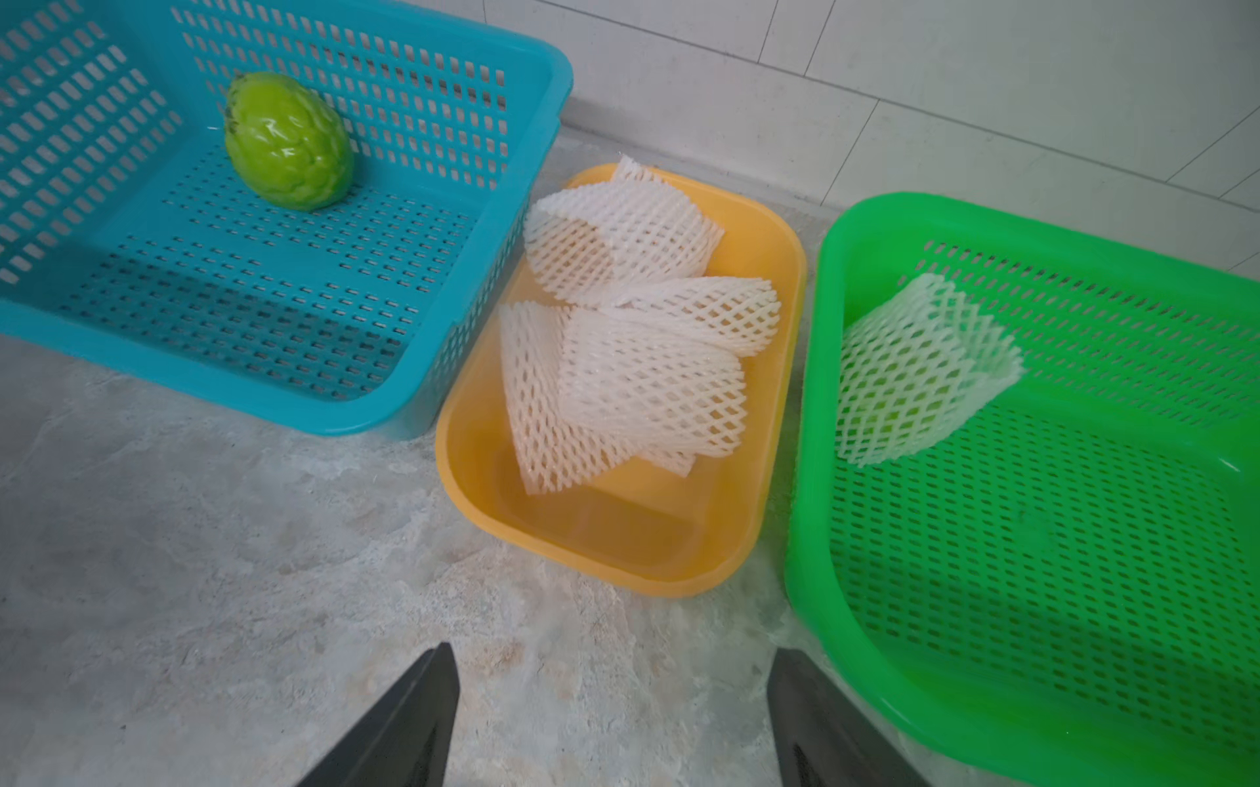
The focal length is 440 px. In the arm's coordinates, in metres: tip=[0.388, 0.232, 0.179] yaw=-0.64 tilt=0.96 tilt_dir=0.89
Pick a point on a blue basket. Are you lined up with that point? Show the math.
Blue basket: pixel (304, 318)
Going straight down, the gripper lands at: (595, 669)
Offset right in the image ≈ -0.211 m
Offset up in the image ≈ 0.203 m
Image right, in the arm's axes = (cos(yaw), sin(yaw)) = (cos(-0.64), sin(-0.64)) = (0.802, -0.597)
Image up, in the arm's axes = (-sin(yaw), cos(yaw)) = (0.597, 0.802)
Move = offset right × image right + offset up × image up = -0.211 × (0.802, -0.597) + 0.203 × (0.597, 0.802) = (-0.048, 0.289) m
New position = tip + move = (0.388, 0.232) + (-0.048, 0.289) = (0.340, 0.521) m
Distance to move = √((-0.048)² + 0.289²) = 0.293 m
Lined up (within 0.02 m)? 0.293 ≥ 0.02, so no
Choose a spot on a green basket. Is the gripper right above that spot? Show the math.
Green basket: pixel (1026, 575)
Going straight down, the gripper lands at: (595, 669)
Offset right in the image ≈ 0.264 m
Offset up in the image ≈ 0.051 m
Image right, in the arm's axes = (cos(yaw), sin(yaw)) = (cos(-0.64), sin(-0.64)) = (0.802, -0.597)
Image up, in the arm's axes = (-sin(yaw), cos(yaw)) = (0.597, 0.802)
Move = offset right × image right + offset up × image up = 0.264 × (0.802, -0.597) + 0.051 × (0.597, 0.802) = (0.242, -0.117) m
New position = tip + move = (0.388, 0.232) + (0.242, -0.117) = (0.630, 0.115) m
Distance to move = √(0.242² + (-0.117)²) = 0.269 m
Lined up (within 0.02 m)? 0.269 ≥ 0.02, so no
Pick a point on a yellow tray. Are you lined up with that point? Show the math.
Yellow tray: pixel (653, 531)
Going straight down, the gripper lands at: (595, 669)
Offset right in the image ≈ 0.033 m
Offset up in the image ≈ 0.069 m
Image right, in the arm's axes = (cos(yaw), sin(yaw)) = (cos(-0.64), sin(-0.64)) = (0.802, -0.597)
Image up, in the arm's axes = (-sin(yaw), cos(yaw)) = (0.597, 0.802)
Move = offset right × image right + offset up × image up = 0.033 × (0.802, -0.597) + 0.069 × (0.597, 0.802) = (0.068, 0.036) m
New position = tip + move = (0.388, 0.232) + (0.068, 0.036) = (0.456, 0.268) m
Distance to move = √(0.068² + 0.036²) = 0.077 m
Lined up (within 0.02 m)? 0.077 ≥ 0.02, so no
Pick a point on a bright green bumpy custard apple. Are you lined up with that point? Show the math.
Bright green bumpy custard apple: pixel (286, 138)
Going straight down, the gripper lands at: (595, 669)
Offset right in the image ≈ -0.213 m
Offset up in the image ≈ 0.288 m
Image right, in the arm's axes = (cos(yaw), sin(yaw)) = (cos(-0.64), sin(-0.64)) = (0.802, -0.597)
Image up, in the arm's axes = (-sin(yaw), cos(yaw)) = (0.597, 0.802)
Move = offset right × image right + offset up × image up = -0.213 × (0.802, -0.597) + 0.288 × (0.597, 0.802) = (0.001, 0.358) m
New position = tip + move = (0.388, 0.232) + (0.001, 0.358) = (0.389, 0.590) m
Distance to move = √(0.001² + 0.358²) = 0.358 m
Lined up (within 0.02 m)? 0.358 ≥ 0.02, so no
